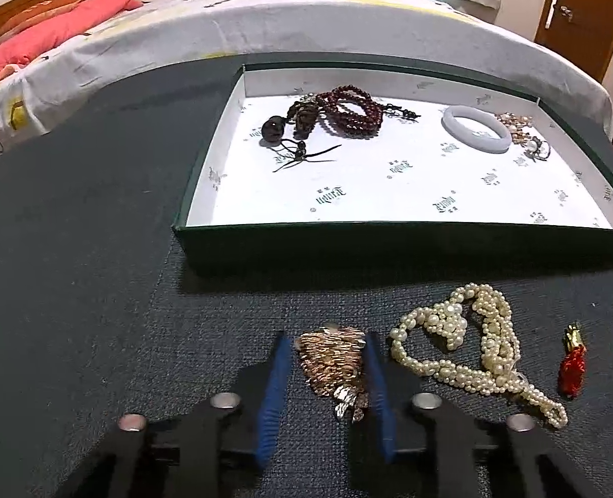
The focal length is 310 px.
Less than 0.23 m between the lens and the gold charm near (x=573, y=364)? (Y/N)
Y

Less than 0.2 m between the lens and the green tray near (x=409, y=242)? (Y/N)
Y

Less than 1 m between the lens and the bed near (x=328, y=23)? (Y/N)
Y

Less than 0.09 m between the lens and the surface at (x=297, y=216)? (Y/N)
N

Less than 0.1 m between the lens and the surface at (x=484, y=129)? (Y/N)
N

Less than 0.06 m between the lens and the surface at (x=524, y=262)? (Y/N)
N

